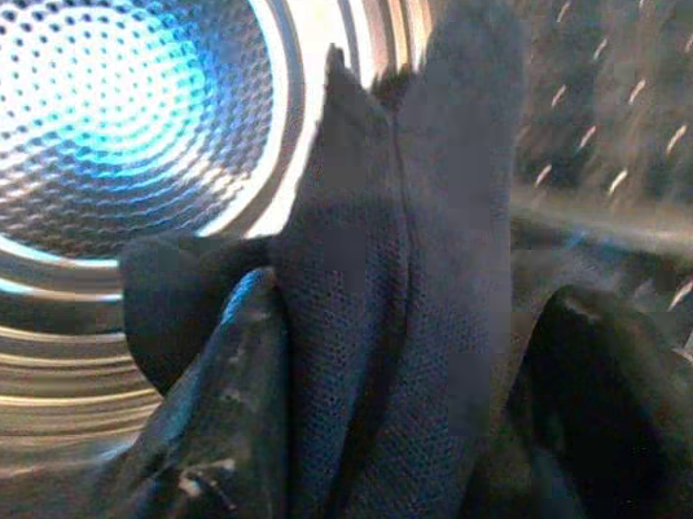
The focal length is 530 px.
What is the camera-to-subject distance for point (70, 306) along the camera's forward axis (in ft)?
1.46

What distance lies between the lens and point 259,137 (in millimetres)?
525

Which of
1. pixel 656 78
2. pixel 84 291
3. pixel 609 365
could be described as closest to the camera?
pixel 609 365

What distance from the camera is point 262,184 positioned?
53.4cm

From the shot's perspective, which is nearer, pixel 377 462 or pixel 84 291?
pixel 377 462

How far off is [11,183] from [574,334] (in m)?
0.48

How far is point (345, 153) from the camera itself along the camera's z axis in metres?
0.08

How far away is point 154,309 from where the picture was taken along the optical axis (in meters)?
0.11

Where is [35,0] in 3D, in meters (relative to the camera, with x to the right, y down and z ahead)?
(-0.243, -0.203, 0.418)

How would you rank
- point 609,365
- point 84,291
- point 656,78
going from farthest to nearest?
point 84,291 > point 656,78 > point 609,365

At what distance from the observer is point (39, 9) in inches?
16.60

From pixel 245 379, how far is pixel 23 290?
17.75 inches

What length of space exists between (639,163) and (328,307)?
33.4 cm

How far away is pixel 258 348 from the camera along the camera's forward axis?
0.223ft

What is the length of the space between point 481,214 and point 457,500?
0.04 meters

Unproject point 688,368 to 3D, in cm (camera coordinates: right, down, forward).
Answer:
(4.2, 1.3, 6.3)

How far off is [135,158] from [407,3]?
298 mm

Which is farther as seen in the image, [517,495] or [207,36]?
[207,36]

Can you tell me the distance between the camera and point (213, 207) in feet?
1.69

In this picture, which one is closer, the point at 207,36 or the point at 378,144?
the point at 378,144

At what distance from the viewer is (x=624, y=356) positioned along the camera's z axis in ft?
0.22

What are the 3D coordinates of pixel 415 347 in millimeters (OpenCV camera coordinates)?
(9, 12, 72)
